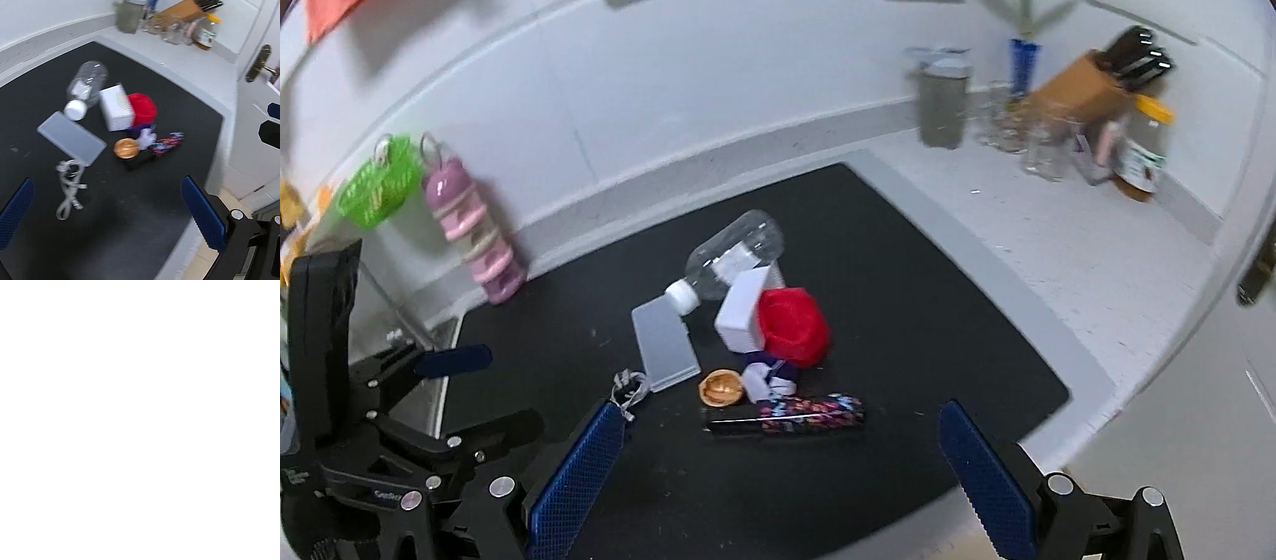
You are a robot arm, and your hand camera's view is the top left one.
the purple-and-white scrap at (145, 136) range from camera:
279 mm
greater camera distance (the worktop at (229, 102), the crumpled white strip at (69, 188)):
the worktop
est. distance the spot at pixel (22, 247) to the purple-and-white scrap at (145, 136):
244 mm
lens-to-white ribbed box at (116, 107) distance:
278 mm
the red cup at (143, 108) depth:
297 mm
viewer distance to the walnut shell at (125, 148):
276 mm
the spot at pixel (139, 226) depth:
229 mm
